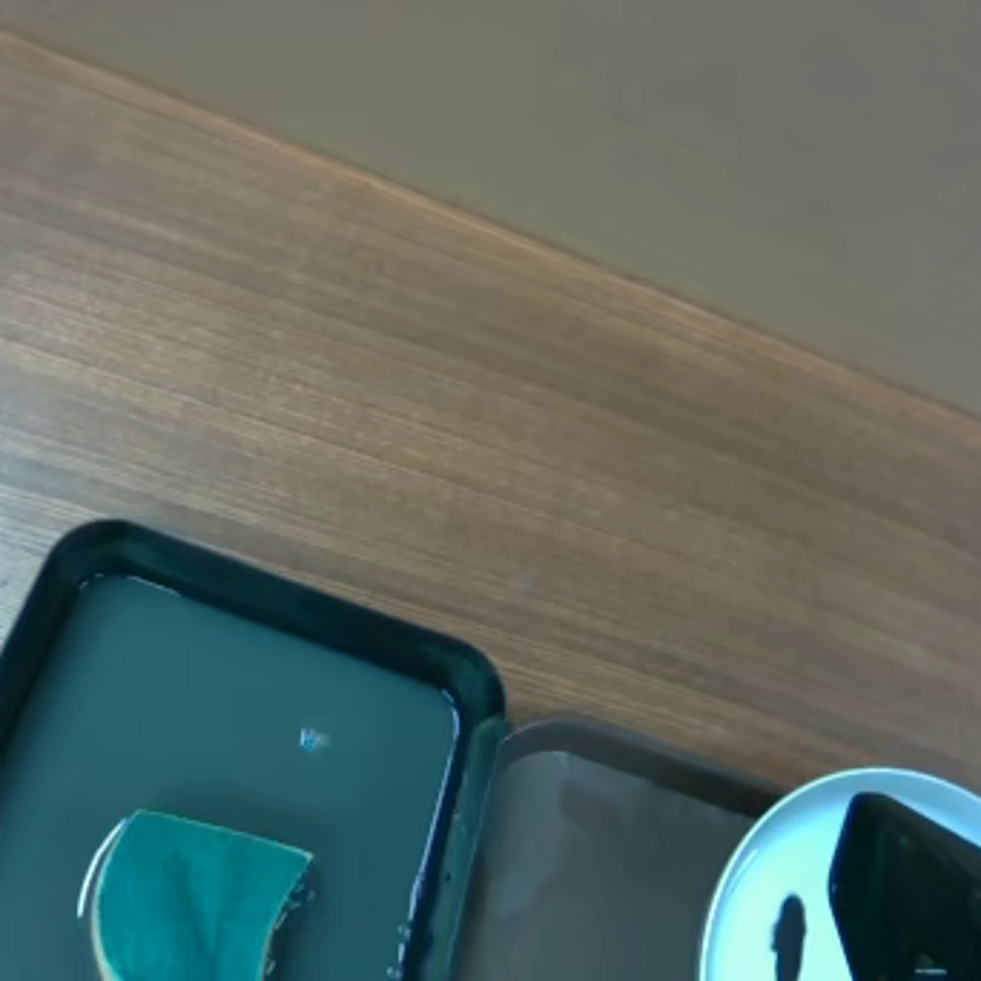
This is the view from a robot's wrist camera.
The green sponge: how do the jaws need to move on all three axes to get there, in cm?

6.2 to the left, then 18.5 down, then 16.5 forward

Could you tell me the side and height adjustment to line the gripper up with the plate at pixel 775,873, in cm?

16.5 to the right, then 22.3 down

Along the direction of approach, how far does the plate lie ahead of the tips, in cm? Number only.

20.4

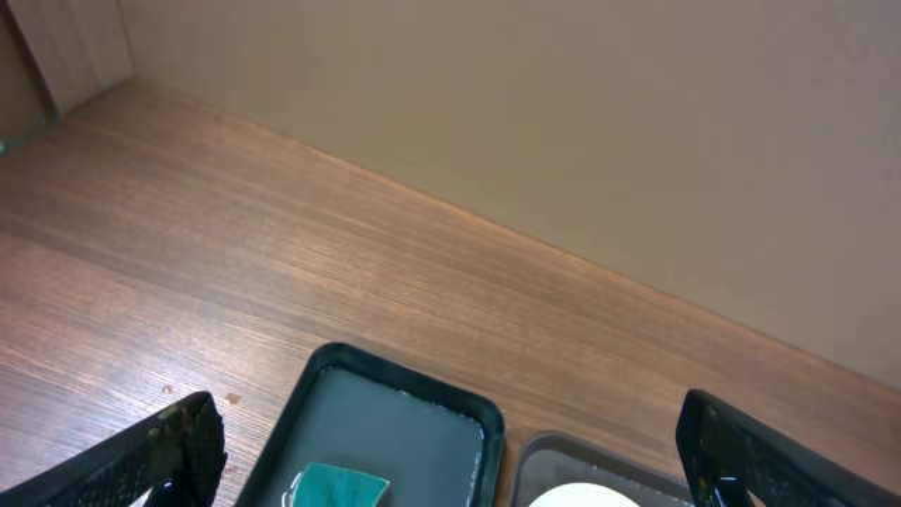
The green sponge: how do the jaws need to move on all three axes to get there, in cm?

9.1 to the left, then 24.6 down, then 16.7 forward

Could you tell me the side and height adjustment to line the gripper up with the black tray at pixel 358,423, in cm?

8.4 to the left, then 25.0 down

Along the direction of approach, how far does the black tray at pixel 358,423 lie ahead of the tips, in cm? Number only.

23.5

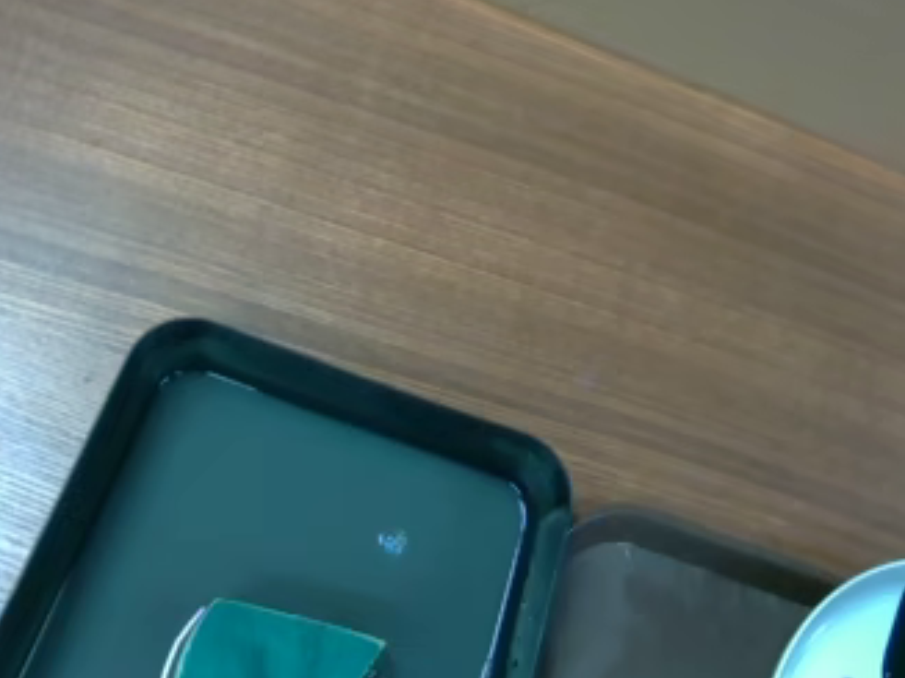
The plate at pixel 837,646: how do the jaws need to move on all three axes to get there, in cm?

16.7 to the right, then 21.9 down, then 20.7 forward

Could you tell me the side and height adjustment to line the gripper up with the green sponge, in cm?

6.2 to the left, then 18.5 down

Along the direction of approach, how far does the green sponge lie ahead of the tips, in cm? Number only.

16.5

